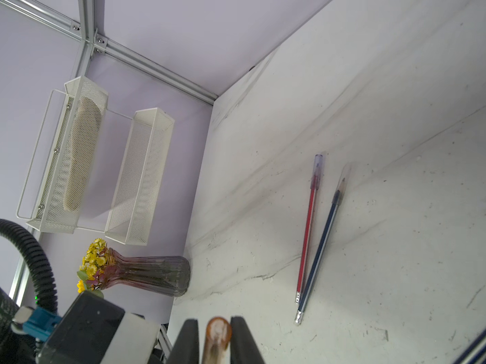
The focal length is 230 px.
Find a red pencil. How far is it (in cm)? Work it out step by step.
Position in the image: (316, 176)
Endpoints: (298, 303), (319, 154)
Span in the image = sqrt((319 - 298)^2 + (303 - 154)^2) = 150 px
True span: about 19.4 cm
Distance from the camera = focal length * true span / span in the image = 230 * 19.4 / 150 = 29.7 cm
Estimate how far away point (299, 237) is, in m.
0.332
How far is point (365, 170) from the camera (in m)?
0.268
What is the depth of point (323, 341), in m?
0.267
